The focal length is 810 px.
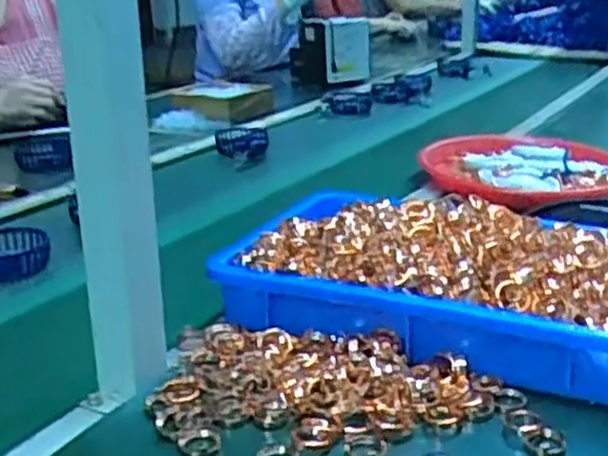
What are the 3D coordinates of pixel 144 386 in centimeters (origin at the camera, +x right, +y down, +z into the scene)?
(-11.6, 11.5, 59.6)

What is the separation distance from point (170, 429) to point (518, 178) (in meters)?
0.66

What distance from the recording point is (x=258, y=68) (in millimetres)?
1845

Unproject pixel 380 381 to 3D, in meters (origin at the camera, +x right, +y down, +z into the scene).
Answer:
(0.055, 0.110, 0.582)

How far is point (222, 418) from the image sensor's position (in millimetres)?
561

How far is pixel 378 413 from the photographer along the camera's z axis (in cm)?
56.2

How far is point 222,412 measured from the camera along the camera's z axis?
564 mm

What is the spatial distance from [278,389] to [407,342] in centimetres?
10.7

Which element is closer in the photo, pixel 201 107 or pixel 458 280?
pixel 458 280

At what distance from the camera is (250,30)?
1769 millimetres

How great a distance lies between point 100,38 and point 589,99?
1.60 m

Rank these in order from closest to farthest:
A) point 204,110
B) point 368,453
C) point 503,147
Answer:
point 368,453
point 503,147
point 204,110

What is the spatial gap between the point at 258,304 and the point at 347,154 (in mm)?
669

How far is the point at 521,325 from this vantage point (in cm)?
58.6

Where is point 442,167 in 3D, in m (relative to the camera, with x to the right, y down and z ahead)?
(0.201, -0.087, 1.171)

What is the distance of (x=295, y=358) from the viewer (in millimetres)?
613

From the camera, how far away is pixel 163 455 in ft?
1.73

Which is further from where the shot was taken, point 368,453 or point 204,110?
point 204,110

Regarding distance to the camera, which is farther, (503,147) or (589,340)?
(503,147)

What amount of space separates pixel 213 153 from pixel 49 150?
0.744 feet

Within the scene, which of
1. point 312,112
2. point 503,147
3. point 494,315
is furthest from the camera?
point 312,112

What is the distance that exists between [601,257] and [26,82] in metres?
0.92

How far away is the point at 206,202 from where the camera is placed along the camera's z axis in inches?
40.69
